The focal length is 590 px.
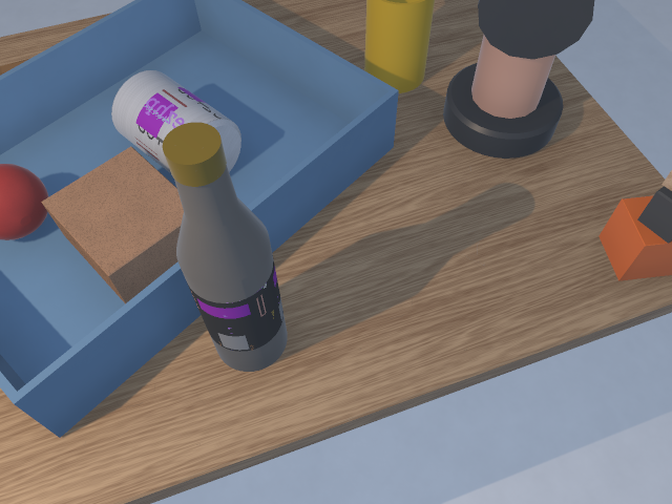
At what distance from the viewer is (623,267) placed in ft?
1.68

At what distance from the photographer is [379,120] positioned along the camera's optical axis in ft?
1.82

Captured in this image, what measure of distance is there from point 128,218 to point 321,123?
0.765 ft

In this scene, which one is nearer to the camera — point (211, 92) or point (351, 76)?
point (351, 76)

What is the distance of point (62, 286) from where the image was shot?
52.2 centimetres

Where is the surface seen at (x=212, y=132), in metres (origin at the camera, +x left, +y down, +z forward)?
(0.064, -0.062, 0.309)

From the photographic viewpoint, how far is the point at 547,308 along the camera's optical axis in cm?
50.9

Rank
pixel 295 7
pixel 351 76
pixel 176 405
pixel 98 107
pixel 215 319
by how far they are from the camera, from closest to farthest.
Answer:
pixel 215 319 < pixel 176 405 < pixel 351 76 < pixel 98 107 < pixel 295 7

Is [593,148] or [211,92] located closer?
[593,148]

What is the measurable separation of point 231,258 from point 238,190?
234mm

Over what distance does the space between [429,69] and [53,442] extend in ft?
1.74

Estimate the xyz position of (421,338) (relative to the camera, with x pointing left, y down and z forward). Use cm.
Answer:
(-7.1, 7.2, 49.5)

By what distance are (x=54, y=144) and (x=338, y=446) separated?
0.75m

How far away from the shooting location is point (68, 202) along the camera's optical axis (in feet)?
1.66

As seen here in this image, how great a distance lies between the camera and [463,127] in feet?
1.95

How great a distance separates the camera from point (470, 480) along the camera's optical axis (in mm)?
1075

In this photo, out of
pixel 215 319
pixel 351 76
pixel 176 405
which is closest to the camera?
pixel 215 319

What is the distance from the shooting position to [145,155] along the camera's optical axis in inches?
23.86

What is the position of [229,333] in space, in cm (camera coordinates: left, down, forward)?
(7.6, 5.8, 42.2)

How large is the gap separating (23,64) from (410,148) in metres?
0.39

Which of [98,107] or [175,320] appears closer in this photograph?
[175,320]

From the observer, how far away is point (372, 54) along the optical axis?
63.3cm

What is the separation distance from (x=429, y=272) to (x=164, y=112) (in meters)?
0.28
